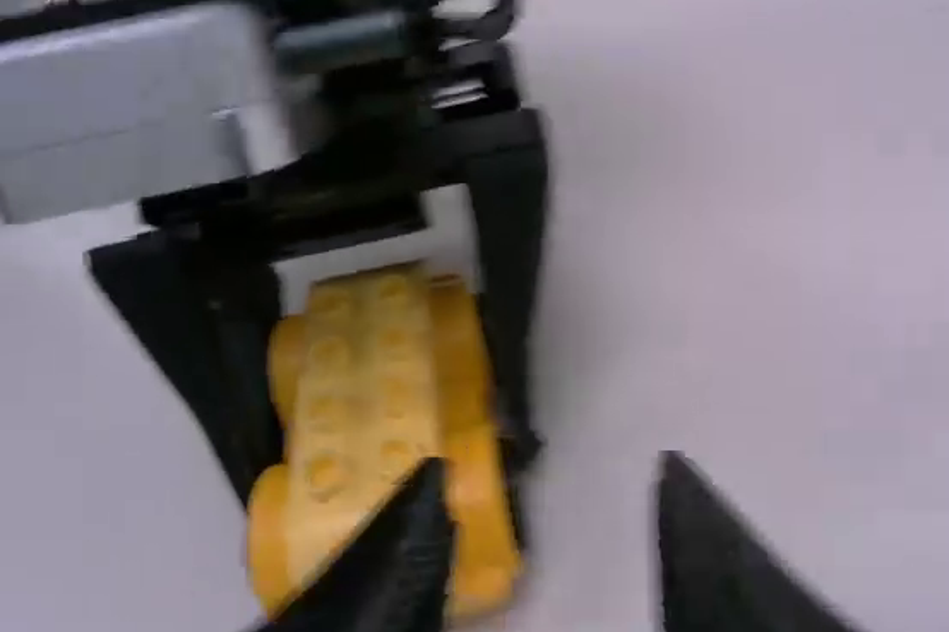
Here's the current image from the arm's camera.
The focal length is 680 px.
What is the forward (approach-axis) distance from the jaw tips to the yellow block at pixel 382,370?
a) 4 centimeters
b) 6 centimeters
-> b
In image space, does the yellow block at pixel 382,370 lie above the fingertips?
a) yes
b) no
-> a
